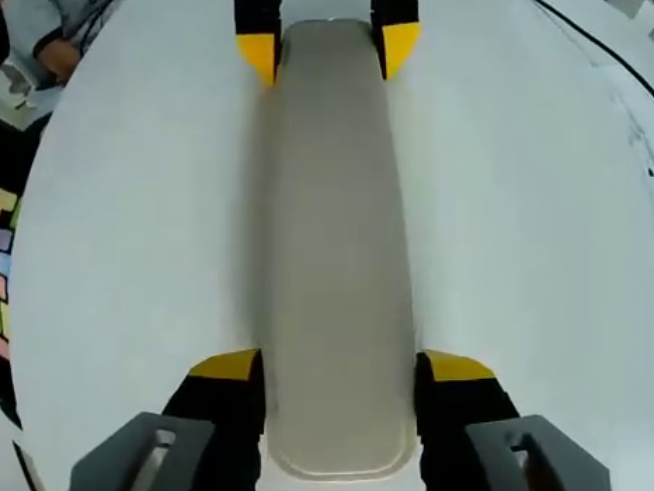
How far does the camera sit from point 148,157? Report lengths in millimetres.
158
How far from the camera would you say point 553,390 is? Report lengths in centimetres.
11.3
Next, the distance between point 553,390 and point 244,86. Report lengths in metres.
0.264
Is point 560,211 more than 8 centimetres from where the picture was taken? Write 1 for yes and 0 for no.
1
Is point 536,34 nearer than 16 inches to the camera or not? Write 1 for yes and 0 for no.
1
